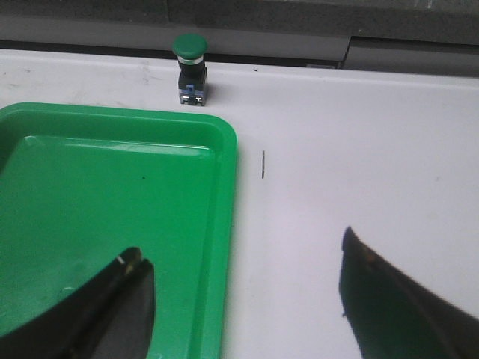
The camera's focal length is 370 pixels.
### How much approach distance remains between the fingertips and the green button?
A: 18.4 cm
B: 31.9 cm
B

### Which side of the fingers is the green button on, and how far over?
A: right: 5.5 cm
B: left: 5.5 cm
B

